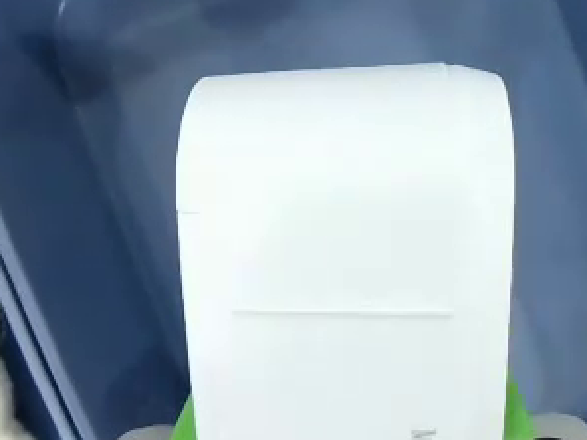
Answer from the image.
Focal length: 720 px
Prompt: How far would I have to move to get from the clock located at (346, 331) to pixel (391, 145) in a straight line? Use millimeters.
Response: Somewhere around 26 mm.

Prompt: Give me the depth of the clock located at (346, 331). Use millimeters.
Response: Roughly 97 mm.

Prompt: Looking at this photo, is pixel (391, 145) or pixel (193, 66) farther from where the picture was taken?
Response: My answer is pixel (193, 66).

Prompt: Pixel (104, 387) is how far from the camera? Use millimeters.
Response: It's about 195 mm away.

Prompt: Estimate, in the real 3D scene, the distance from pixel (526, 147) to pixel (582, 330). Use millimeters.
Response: About 76 mm.

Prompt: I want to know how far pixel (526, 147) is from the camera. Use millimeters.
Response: I'd say 257 mm.

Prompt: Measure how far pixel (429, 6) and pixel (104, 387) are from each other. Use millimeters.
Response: I'd say 172 mm.

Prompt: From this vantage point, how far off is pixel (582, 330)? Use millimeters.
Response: Estimated at 264 mm.

